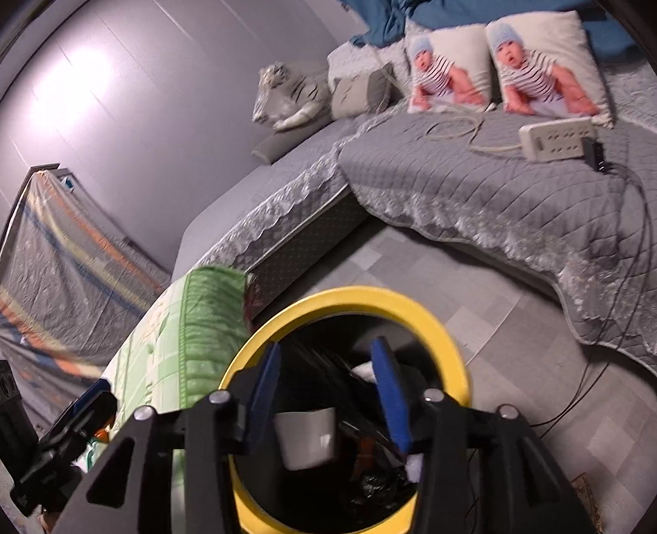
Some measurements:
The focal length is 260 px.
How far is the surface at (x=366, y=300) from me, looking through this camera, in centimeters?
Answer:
Around 26.0 cm.
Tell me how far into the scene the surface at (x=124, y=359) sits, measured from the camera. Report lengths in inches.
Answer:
Around 18.8 in.
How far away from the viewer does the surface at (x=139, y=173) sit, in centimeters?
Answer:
Around 145.3 cm.
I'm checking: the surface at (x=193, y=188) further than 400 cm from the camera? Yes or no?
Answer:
No.
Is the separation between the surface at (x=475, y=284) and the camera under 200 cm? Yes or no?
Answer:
Yes.
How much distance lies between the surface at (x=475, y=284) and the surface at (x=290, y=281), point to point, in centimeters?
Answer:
Around 80.4 cm.
